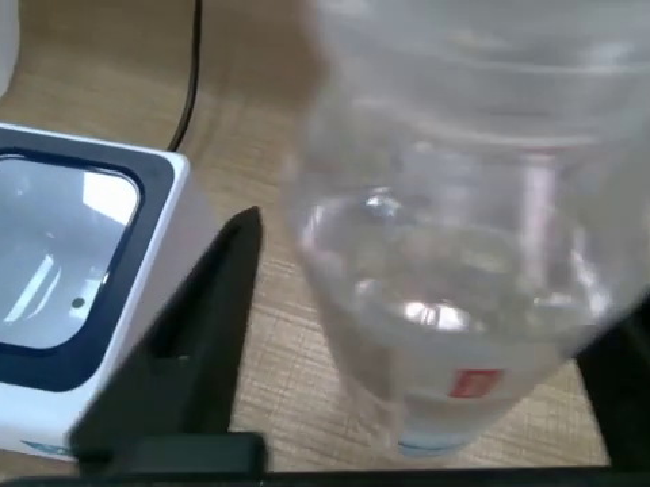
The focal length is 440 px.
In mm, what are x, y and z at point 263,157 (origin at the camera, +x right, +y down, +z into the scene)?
(-37, -52, 269)

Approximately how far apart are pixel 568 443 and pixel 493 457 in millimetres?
36

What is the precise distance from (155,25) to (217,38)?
0.046 meters

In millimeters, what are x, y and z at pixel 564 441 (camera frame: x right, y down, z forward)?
(109, 90, 192)

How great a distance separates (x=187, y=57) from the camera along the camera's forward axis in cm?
31.1

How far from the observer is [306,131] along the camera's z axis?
280 millimetres

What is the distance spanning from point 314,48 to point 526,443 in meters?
0.286

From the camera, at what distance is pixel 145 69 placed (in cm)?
30.0

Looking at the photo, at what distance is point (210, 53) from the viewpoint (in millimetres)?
316

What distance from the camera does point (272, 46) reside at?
1.069ft

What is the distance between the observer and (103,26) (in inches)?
12.62

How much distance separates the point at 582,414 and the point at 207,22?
0.350 meters

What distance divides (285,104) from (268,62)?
44 millimetres

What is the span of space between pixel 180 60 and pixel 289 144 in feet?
0.345

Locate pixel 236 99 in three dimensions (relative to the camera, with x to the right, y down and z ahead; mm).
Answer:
(-58, -95, 294)

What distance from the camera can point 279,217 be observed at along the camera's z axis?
0.813 feet

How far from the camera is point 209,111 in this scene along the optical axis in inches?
11.24

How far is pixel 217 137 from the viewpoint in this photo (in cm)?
27.4
